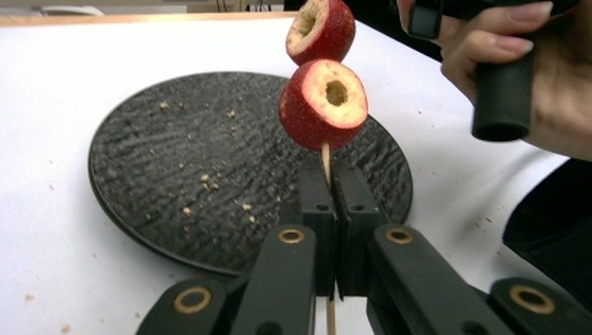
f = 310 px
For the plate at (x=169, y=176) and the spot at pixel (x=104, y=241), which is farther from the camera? plate at (x=169, y=176)
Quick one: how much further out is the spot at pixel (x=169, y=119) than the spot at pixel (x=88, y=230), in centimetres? 6.3
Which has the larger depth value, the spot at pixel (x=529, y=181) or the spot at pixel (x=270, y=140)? spot at pixel (x=529, y=181)
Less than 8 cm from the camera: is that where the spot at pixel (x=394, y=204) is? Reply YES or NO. NO.
